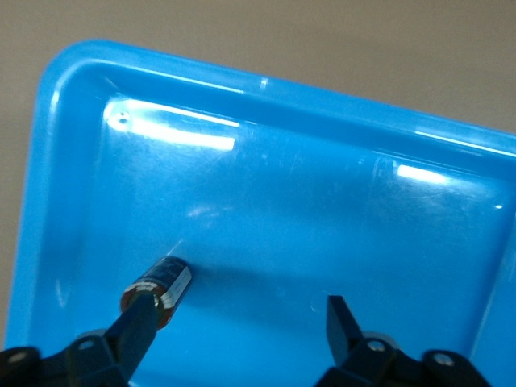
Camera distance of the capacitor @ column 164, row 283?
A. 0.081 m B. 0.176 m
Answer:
B
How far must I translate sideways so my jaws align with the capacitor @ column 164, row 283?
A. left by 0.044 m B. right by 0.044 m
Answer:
A
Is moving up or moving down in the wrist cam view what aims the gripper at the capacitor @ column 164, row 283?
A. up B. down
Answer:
A
